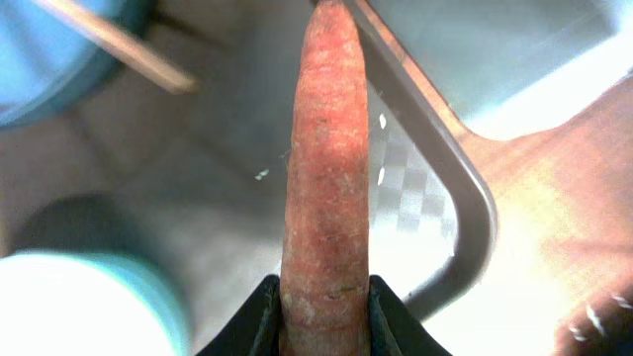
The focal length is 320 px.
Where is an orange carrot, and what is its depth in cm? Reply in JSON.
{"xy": [323, 148], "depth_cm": 8.7}
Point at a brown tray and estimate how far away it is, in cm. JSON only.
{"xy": [473, 202], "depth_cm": 16.9}
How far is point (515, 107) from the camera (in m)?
0.138
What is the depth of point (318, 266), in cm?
7.8
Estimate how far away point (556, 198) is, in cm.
17.9
